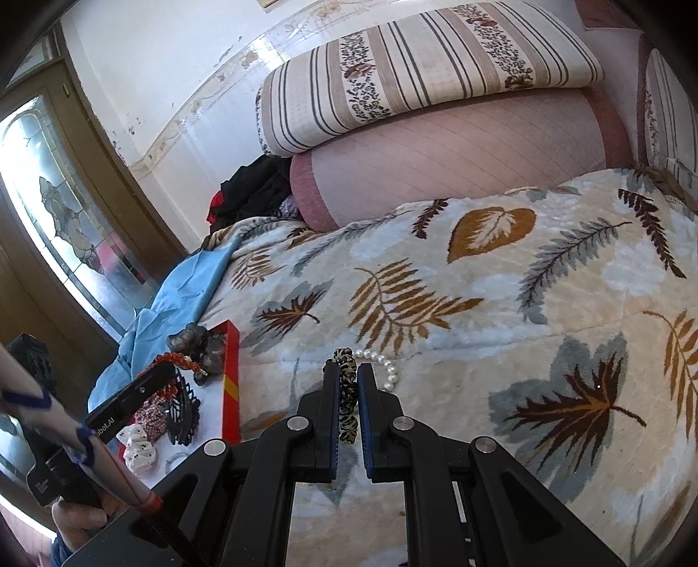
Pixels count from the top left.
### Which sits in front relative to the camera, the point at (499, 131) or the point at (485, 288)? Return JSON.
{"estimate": "point at (485, 288)"}

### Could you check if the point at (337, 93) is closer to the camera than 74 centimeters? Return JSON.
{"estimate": true}

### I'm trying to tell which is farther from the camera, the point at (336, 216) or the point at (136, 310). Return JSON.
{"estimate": "point at (136, 310)"}

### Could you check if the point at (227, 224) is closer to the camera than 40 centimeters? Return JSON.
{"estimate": false}

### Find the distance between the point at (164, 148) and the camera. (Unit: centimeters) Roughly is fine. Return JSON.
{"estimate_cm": 85}

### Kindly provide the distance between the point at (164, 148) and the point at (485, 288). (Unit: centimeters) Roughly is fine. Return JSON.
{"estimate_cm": 130}

